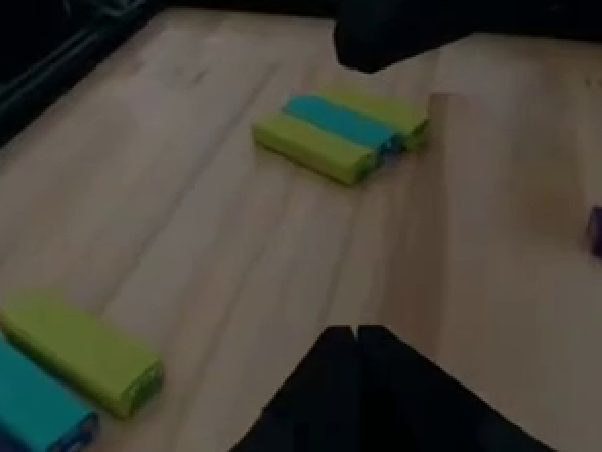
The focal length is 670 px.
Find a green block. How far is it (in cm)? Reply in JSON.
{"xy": [72, 344], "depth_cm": 26.1}
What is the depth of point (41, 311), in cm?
27.5
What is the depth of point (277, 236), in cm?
33.5
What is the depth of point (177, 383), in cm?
26.3
